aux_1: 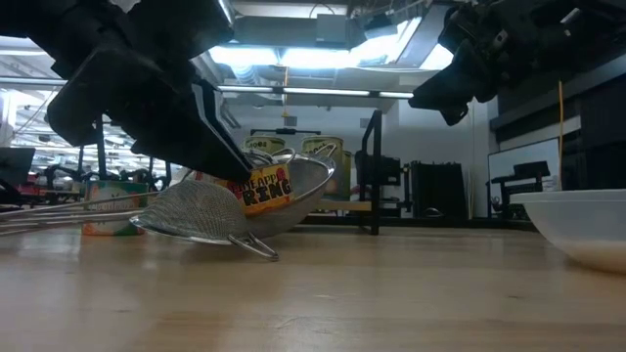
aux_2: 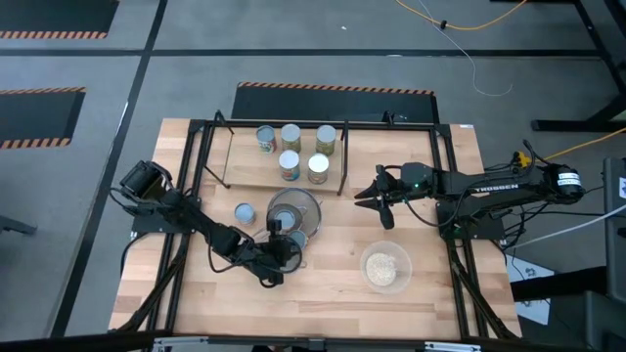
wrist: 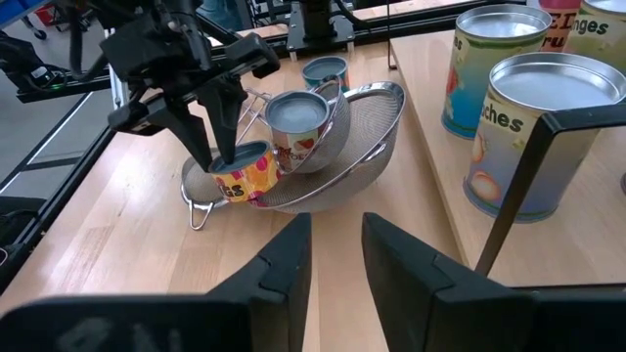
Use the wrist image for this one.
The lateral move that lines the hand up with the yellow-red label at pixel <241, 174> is 7.6 cm to the left.
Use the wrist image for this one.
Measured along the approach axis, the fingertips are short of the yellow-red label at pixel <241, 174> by 17.1 cm.
